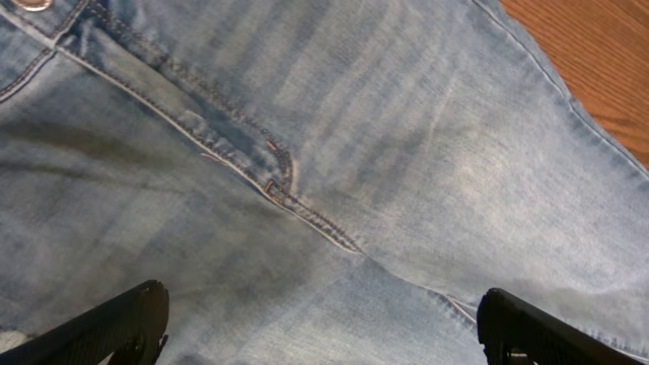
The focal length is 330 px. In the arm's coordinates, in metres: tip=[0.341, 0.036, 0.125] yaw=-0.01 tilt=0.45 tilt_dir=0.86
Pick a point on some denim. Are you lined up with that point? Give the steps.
Denim: pixel (335, 161)
Where the gripper would land: (264, 210)
Gap right in the image: about 0.050 m
Gap up in the image: about 0.033 m
Image right, in the arm's axes = (cos(yaw), sin(yaw)) = (cos(-0.01), sin(-0.01)) = (1.000, -0.010)
Image up, in the arm's axes = (-sin(yaw), cos(yaw)) = (0.010, 1.000)
Move = gap right * image right + gap up * image up = 0.050 * (1.000, -0.010) + 0.033 * (0.010, 1.000) = (0.050, 0.033) m
Target = tip + move = (0.341, 0.036) + (0.050, 0.033) = (0.391, 0.069) m
Distance to move = sqrt(0.050^2 + 0.033^2) = 0.060 m
Lined up (within 0.02 m)? 0.060 >= 0.02, so no
